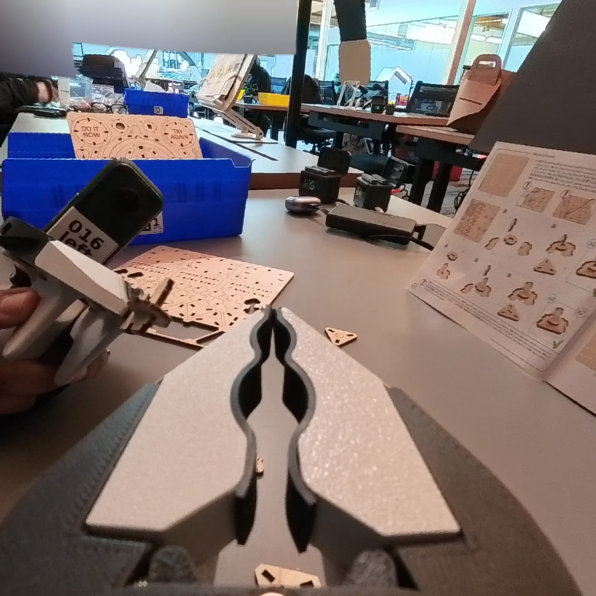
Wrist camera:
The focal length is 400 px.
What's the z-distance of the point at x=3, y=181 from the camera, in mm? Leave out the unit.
407

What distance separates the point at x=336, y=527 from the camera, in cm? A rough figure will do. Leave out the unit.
6

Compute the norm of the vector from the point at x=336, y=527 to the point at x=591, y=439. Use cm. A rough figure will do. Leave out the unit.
29

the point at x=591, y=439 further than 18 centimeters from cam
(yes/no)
Yes

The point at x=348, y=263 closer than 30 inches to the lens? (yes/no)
Yes

